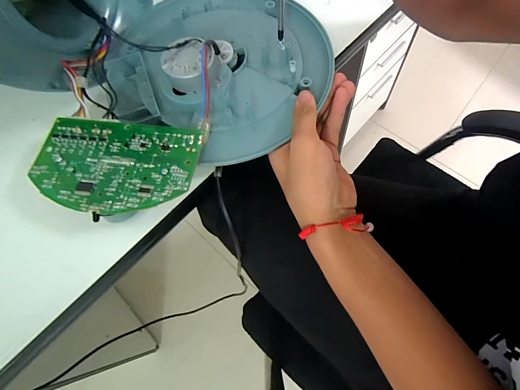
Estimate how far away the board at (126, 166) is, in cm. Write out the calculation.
Endpoints: (34, 160), (192, 177)
True span ≈ 13.7 cm
Span in the image = √((192 - 34)² + (177 - 160)²) = 159 px
Focal length ≈ 270 px
Distance = focal length · true span / span in the image = 270 · 13.7 / 159 = 23.3 cm
